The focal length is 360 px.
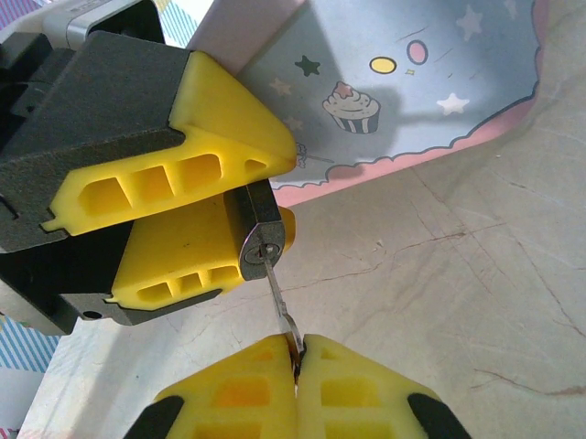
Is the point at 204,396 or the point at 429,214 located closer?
the point at 204,396

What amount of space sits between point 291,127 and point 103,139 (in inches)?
2.37

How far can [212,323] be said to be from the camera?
0.750 ft

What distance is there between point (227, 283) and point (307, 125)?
61 mm

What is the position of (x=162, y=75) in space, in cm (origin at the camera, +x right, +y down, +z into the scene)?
(-3.2, -3.6, 9.0)

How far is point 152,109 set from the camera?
0.081 meters

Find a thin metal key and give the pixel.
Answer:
[278,297]

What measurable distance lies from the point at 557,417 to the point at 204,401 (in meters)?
0.085

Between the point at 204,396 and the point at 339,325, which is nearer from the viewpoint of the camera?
the point at 204,396

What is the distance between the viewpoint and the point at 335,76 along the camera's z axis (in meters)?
0.100

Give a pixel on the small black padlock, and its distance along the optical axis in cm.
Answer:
(258, 228), 10.0 cm

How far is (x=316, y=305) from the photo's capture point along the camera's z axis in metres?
0.165

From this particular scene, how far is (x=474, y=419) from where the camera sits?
0.327ft

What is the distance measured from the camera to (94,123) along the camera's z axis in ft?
0.253

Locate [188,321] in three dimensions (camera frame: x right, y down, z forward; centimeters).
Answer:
(-7.2, 7.2, 25.6)

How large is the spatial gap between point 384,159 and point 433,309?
54 mm

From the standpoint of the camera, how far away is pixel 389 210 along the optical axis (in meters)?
0.155

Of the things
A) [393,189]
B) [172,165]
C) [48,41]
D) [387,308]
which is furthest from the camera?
[393,189]

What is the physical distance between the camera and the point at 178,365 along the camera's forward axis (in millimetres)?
241
